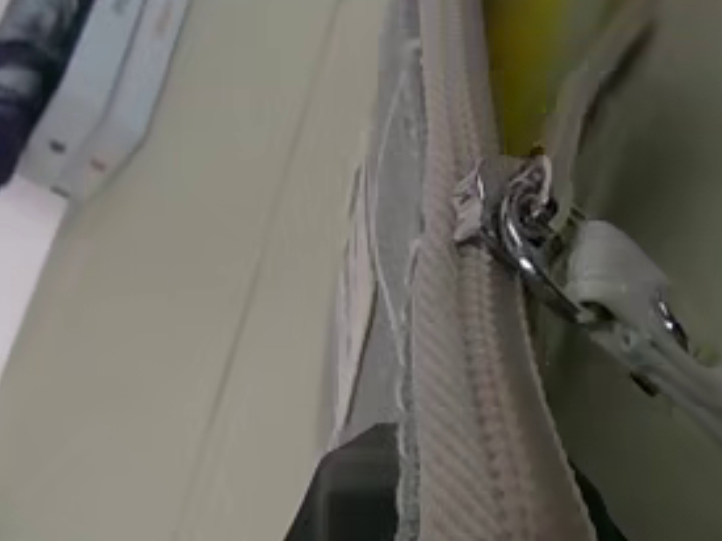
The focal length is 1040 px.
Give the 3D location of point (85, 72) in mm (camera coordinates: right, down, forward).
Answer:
(-154, -110, 589)

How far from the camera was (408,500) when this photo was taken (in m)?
0.066

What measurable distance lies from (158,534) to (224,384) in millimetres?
53

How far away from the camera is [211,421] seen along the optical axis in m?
0.335

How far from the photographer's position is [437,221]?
0.082m

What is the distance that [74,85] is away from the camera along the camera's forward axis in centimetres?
58.3

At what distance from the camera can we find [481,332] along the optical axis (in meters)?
0.071

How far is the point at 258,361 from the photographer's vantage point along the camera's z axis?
0.323 m

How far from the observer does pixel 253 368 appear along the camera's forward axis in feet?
1.065

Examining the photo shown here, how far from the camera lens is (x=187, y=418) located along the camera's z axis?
1.154ft

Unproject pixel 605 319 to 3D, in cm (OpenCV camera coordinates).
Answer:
(1.9, 0.4, 8.2)

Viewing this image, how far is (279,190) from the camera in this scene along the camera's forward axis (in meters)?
0.372

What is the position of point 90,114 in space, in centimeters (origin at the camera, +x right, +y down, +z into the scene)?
(-15.1, -8.6, 58.5)
